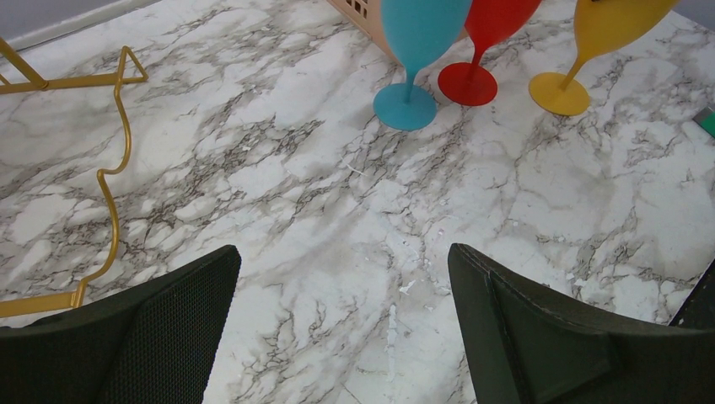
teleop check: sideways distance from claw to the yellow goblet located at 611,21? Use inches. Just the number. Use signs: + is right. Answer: +9.7
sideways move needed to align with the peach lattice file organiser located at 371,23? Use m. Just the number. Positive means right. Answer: +0.024
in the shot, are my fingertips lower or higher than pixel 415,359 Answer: higher
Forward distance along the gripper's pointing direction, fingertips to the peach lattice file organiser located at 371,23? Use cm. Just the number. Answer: 40.4
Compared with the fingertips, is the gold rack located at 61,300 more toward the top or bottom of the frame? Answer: bottom
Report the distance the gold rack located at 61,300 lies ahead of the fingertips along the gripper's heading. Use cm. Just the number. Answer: 5.6
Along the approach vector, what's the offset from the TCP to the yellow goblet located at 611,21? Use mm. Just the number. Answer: 270
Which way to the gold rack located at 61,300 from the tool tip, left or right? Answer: left
